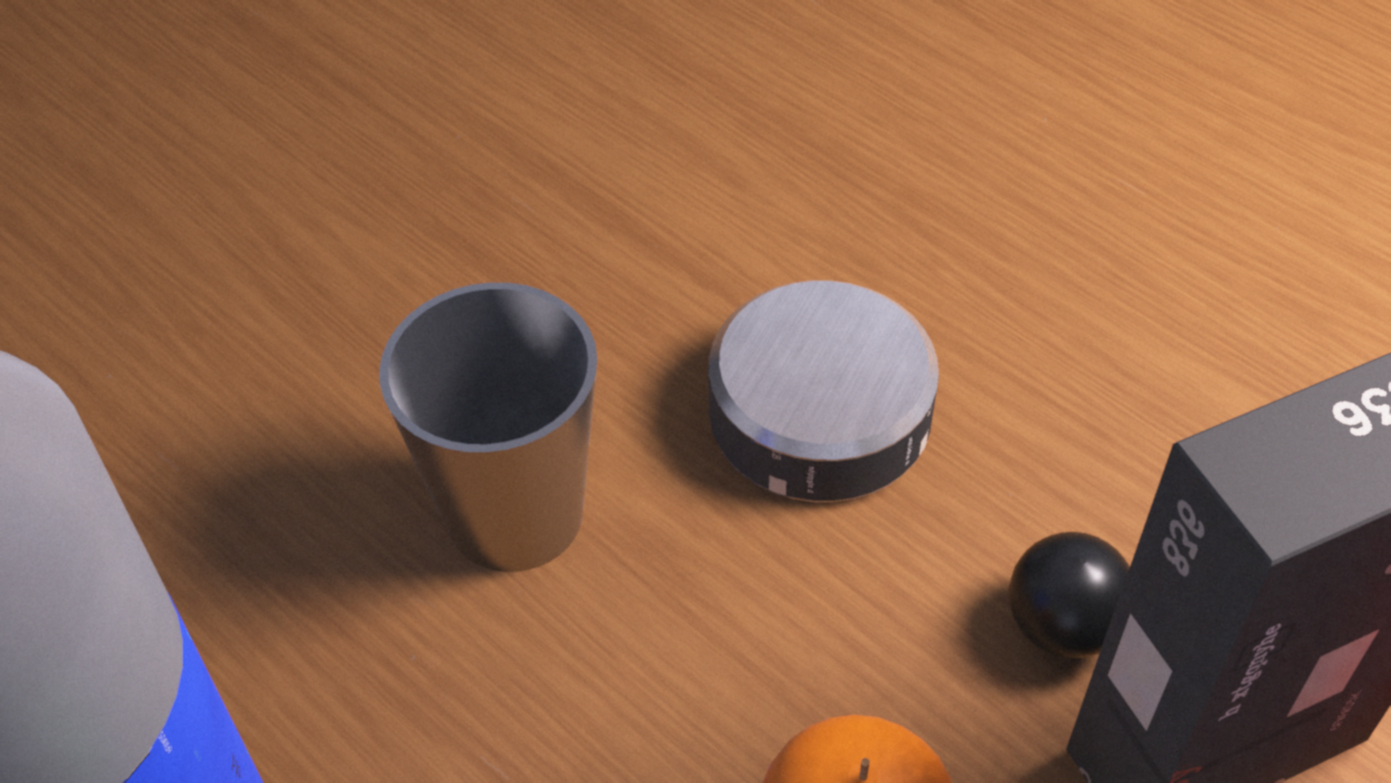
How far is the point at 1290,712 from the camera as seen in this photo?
0.50 meters

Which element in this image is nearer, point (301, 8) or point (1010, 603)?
point (1010, 603)

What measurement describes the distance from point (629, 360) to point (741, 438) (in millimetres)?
77

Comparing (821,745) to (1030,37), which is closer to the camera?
(821,745)

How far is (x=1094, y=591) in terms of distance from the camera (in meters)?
0.56

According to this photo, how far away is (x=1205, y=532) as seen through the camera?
1.411 ft

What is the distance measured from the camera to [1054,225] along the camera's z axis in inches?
28.09

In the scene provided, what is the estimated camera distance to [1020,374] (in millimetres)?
665

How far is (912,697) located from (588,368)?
15.8 cm

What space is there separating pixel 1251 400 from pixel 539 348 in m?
0.28

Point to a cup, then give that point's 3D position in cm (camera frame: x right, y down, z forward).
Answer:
(491, 394), at (-7.4, 0.1, 61.3)

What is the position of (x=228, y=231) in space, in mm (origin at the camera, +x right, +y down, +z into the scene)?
(-198, -68, 719)

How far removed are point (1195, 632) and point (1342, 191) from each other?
1.112 ft

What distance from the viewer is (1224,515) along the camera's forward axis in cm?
41.9

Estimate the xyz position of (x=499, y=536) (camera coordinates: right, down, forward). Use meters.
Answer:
(-0.068, 0.050, 0.588)

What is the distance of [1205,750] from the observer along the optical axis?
49.4cm

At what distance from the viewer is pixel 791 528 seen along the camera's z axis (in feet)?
2.04
